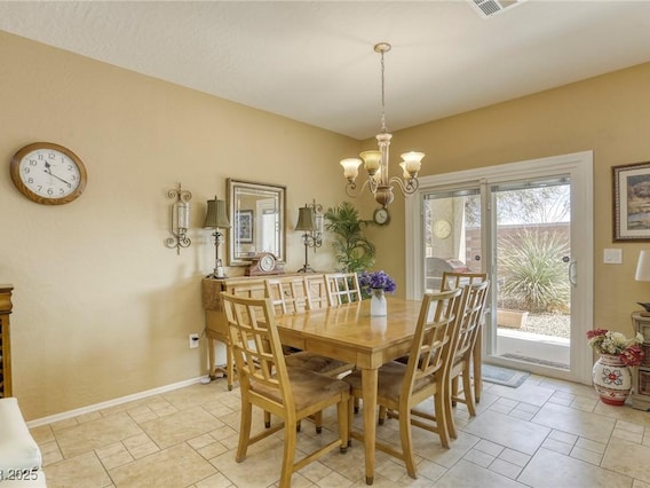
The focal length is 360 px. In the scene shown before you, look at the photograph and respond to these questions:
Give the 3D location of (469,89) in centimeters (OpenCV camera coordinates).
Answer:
(141, -149, 342)

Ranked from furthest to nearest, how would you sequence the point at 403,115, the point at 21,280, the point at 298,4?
1. the point at 403,115
2. the point at 21,280
3. the point at 298,4

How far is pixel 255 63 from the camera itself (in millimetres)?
2982

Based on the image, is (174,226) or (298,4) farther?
(174,226)

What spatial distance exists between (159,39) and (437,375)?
3020mm

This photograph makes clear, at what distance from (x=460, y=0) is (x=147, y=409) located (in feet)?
12.1

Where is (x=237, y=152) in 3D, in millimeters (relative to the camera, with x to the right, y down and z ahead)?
(-918, -960, 3817)

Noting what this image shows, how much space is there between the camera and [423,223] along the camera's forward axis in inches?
177

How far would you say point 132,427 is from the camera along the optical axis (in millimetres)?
2623

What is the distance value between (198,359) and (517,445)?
110 inches

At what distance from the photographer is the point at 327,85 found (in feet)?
11.1

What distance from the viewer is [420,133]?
443cm

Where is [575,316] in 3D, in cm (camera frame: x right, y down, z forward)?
(236, 68, 328)

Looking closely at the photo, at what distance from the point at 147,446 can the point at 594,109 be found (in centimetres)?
446

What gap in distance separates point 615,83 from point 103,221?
14.8 ft

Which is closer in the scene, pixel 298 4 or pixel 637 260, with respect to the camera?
pixel 298 4

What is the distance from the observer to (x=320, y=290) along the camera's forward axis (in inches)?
132

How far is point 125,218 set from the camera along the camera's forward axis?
310 centimetres

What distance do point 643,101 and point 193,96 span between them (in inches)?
156

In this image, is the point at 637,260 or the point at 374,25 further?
the point at 637,260

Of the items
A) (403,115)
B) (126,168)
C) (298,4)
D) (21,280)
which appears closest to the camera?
(298,4)

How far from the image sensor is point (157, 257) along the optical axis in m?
3.28

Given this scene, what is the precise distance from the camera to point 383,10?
2.29 metres
